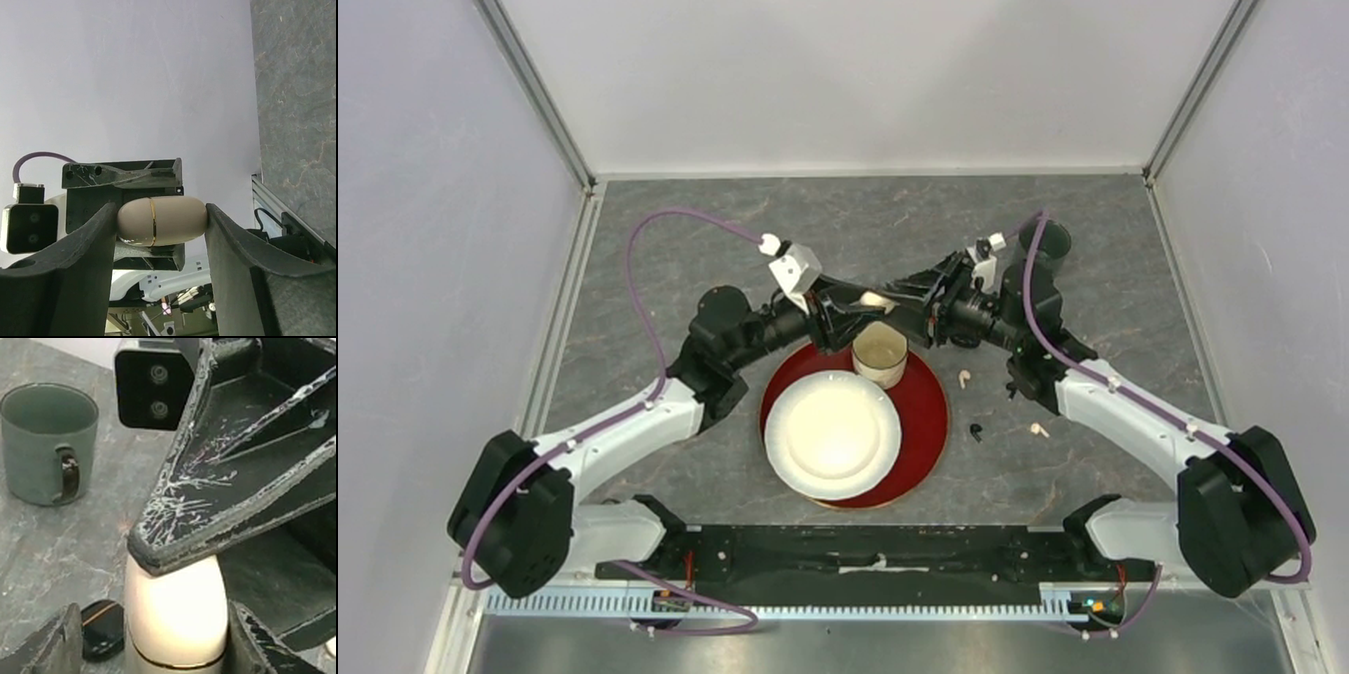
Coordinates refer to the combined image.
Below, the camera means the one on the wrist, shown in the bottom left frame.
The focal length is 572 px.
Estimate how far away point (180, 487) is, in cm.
14.0
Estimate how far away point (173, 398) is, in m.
0.256
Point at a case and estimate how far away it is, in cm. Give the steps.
Position in the image: (178, 640)
Endpoints: (125, 644), (224, 644)
Size in the image = 224 - 125 = 99 px
Actual size ~ 2.2 cm
Distance = focal length * actual size / size in the image = 572 * 2.2 / 99 = 12.7 cm
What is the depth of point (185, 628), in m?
0.123
